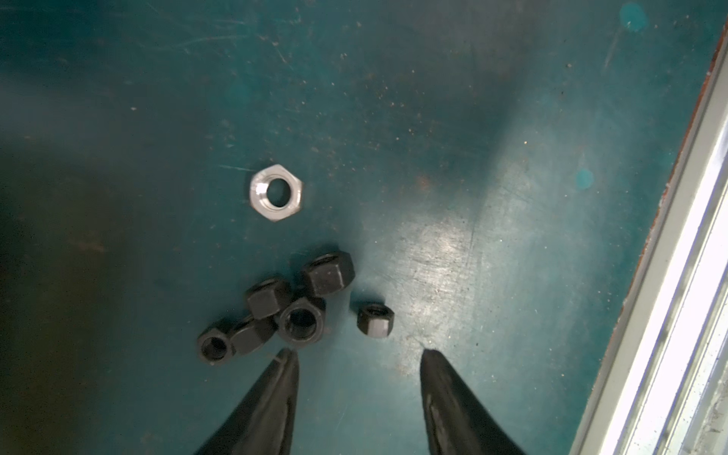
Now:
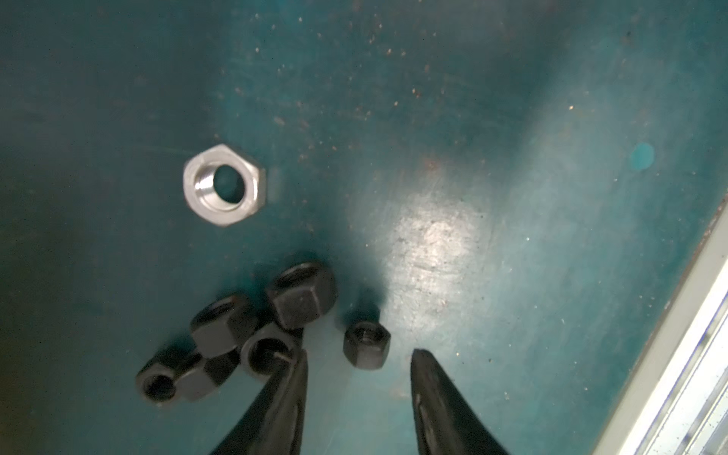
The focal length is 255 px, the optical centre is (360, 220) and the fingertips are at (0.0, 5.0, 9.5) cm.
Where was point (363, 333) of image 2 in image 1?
[372, 311]
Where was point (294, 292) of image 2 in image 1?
[324, 267]
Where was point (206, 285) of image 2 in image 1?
[253, 268]
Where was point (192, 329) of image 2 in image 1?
[248, 296]
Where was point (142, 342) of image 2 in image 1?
[202, 313]
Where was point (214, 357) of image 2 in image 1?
[262, 318]
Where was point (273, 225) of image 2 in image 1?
[307, 224]
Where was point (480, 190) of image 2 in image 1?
[461, 201]
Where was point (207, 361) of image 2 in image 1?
[257, 322]
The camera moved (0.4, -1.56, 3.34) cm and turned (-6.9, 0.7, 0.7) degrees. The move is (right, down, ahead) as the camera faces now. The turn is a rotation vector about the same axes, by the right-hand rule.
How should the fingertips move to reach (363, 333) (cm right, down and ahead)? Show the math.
Same point in image 1: (372, 311)
Lens distortion: small
With the camera's turn undone = (372, 311) rotated by (6.9, -0.7, -0.7) degrees = (369, 277)
Parallax in y = 277 - 333 = -56 px
Pixels from centre = 277 - 220 = 57 px
Depth = (focal length * move down - pixels from centre * move ahead) / parallax = (255 * (-1.56) - 57 * 3.34) / (-56) = (-397.8 - 190.38) / (-56) = -588.18 / (-56) = 10.5 cm
Right of the camera ~ 0.1 cm
Down from the camera ~ 4.4 cm
Offset = (right, down, depth) - fingertips = (0.1, 4.4, 10.5) - (0.0, 5.0, 9.5) = (0.1, -0.6, 1.0) cm
Between the fingers? maybe
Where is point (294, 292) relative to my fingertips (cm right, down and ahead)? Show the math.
Same point in image 1: (324, 267)
Lens distortion: small
With the camera's turn undone = (324, 267) rotated by (6.9, -0.7, -0.7) degrees = (322, 236)
Parallax in y = 236 - 292 = -56 px
Pixels from centre = 236 - 220 = 16 px
Depth = (focal length * move down - pixels from centre * move ahead) / parallax = (255 * (-1.56) - 16 * 3.34) / (-56) = (-397.8 - 53.44) / (-56) = -451.24 / (-56) = 8.1 cm
Right of the camera ~ -2.1 cm
Down from the camera ~ 2.1 cm
Offset = (right, down, depth) - fingertips = (-2.1, 2.1, 8.1) - (0.0, 5.0, 9.5) = (-2.1, -2.9, -1.4) cm
Between the fingers? no
